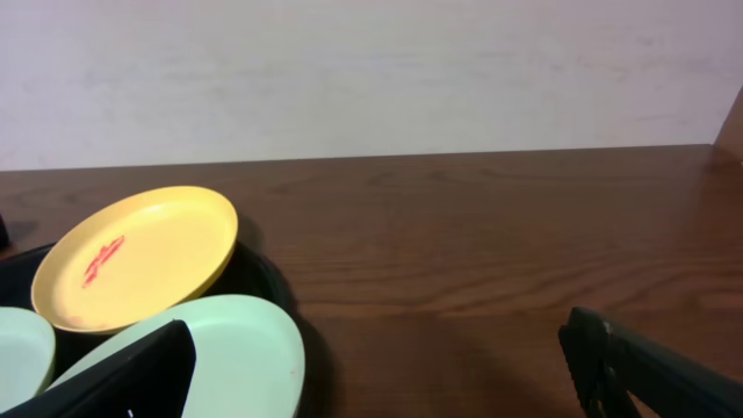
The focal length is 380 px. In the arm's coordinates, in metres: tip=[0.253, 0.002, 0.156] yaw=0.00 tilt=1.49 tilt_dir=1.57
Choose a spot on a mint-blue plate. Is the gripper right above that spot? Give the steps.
Mint-blue plate: pixel (232, 354)
Where the gripper would land: below the picture
Error right in the picture ≈ -0.111 m
Error up in the picture ≈ 0.128 m
Picture right, in the arm's axes = (cos(yaw), sin(yaw)) = (cos(0.00), sin(0.00)) = (1.000, 0.000)
Picture up, in the arm's axes = (-sin(yaw), cos(yaw)) = (0.000, 1.000)
Move = error right * picture right + error up * picture up = -0.111 * (1.000, 0.000) + 0.128 * (0.000, 1.000) = (-0.111, 0.128) m
Goal = tip + move = (0.253, 0.002) + (-0.111, 0.128) = (0.142, 0.130) m
Length of the move = sqrt((-0.111)^2 + 0.128^2) = 0.169 m
Lined up (within 0.02 m)? 0.169 >= 0.02, so no
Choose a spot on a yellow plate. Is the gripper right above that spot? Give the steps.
Yellow plate: pixel (134, 254)
Where the gripper would land: below the picture
Error right in the picture ≈ -0.245 m
Error up in the picture ≈ 0.240 m
Picture right, in the arm's axes = (cos(yaw), sin(yaw)) = (cos(0.00), sin(0.00)) = (1.000, 0.000)
Picture up, in the arm's axes = (-sin(yaw), cos(yaw)) = (0.000, 1.000)
Move = error right * picture right + error up * picture up = -0.245 * (1.000, 0.000) + 0.240 * (0.000, 1.000) = (-0.245, 0.240) m
Goal = tip + move = (0.253, 0.002) + (-0.245, 0.240) = (0.008, 0.242) m
Length of the move = sqrt((-0.245)^2 + 0.240^2) = 0.343 m
Lined up (within 0.02 m)? 0.343 >= 0.02, so no
